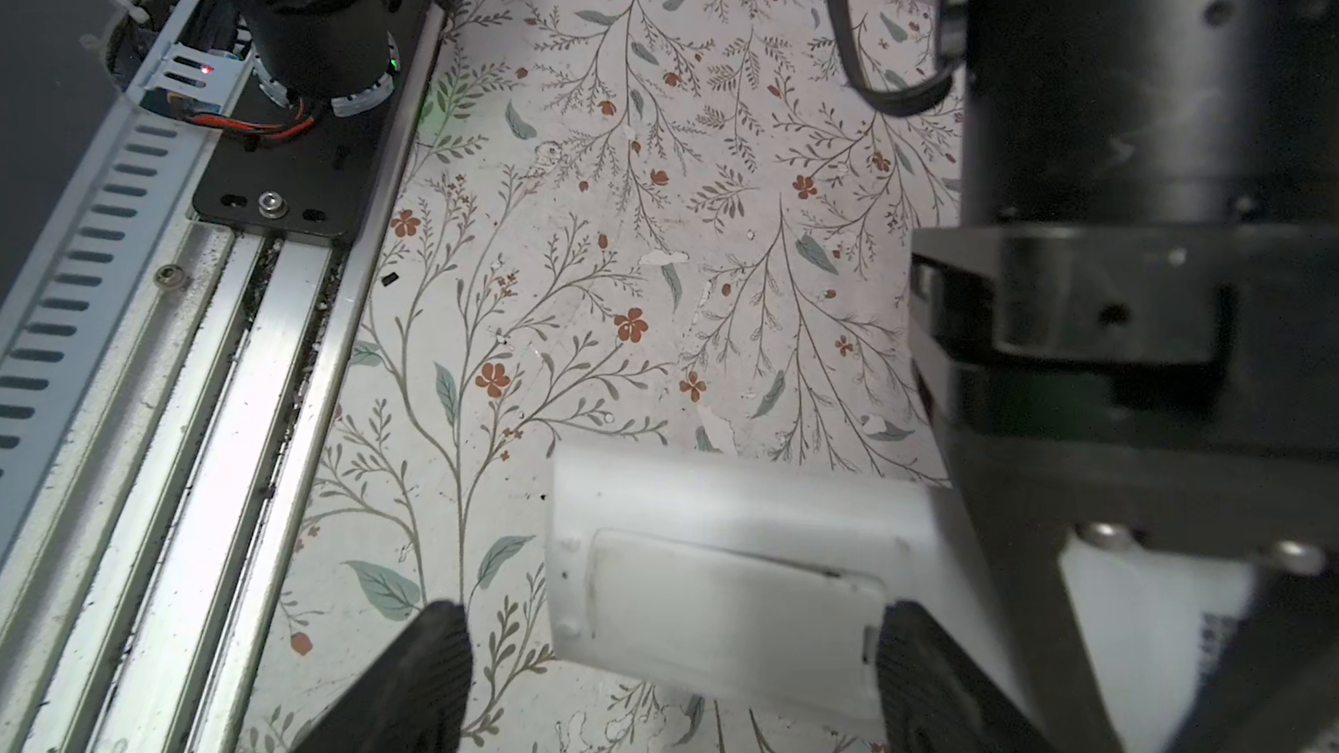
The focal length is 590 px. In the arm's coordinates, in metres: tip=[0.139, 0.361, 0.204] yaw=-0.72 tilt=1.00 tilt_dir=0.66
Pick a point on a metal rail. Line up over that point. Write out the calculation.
Metal rail: pixel (112, 426)
Spot straight below the gripper: (624, 636)
Error right in the picture ≈ -0.180 m
Error up in the picture ≈ 0.071 m
Picture right, in the arm's axes = (cos(yaw), sin(yaw)) = (cos(-0.72), sin(-0.72)) = (0.752, -0.659)
Picture up, in the arm's axes = (-sin(yaw), cos(yaw)) = (0.659, 0.752)
Move = error right × picture right + error up × picture up = -0.180 × (0.752, -0.659) + 0.071 × (0.659, 0.752) = (-0.089, 0.172) m
New position = tip + move = (0.139, 0.361) + (-0.089, 0.172) = (0.050, 0.533) m
Length of the move = √((-0.089)² + 0.172²) = 0.194 m
Lined up before moving (within 0.02 m)? 0.194 ≥ 0.02, so no
